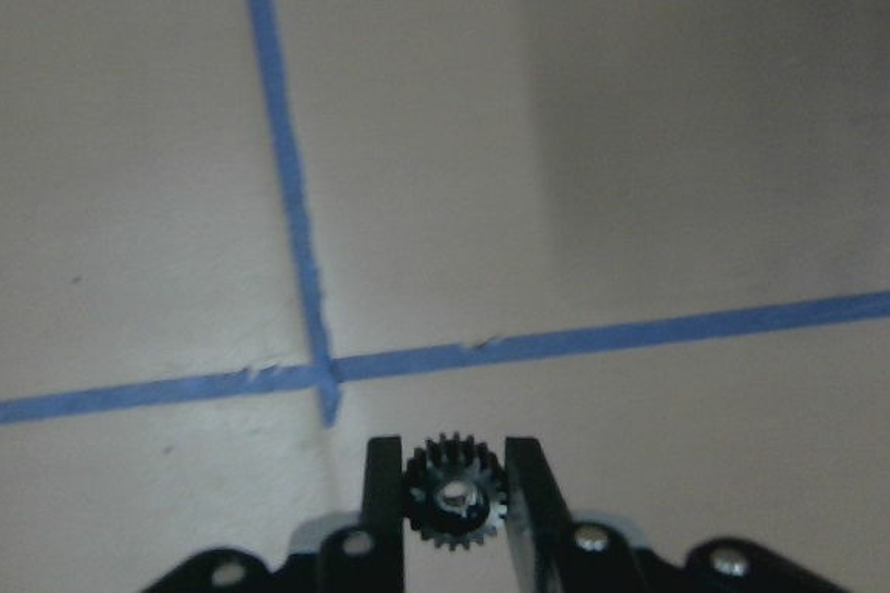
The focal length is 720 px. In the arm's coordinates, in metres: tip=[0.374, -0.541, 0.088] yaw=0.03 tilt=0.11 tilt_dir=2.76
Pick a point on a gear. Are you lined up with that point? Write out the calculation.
Gear: pixel (453, 477)
Where the gripper would land: (453, 480)
Gap right in the picture ≈ 0.000 m
Gap up in the picture ≈ 0.005 m
Picture right, in the arm's axes = (cos(yaw), sin(yaw)) = (cos(0.03), sin(0.03)) = (1.000, 0.030)
Picture up, in the arm's axes = (-sin(yaw), cos(yaw)) = (-0.030, 1.000)
Move = gap right · picture right + gap up · picture up = 0.000 · (1.000, 0.030) + 0.005 · (-0.030, 1.000) = (0.000, 0.005) m
New position = tip + move = (0.374, -0.541) + (0.000, 0.005) = (0.374, -0.536) m
Length of the move = √(0.000² + 0.005²) = 0.005 m
Lined up (within 0.02 m)? 0.005 < 0.02, so yes
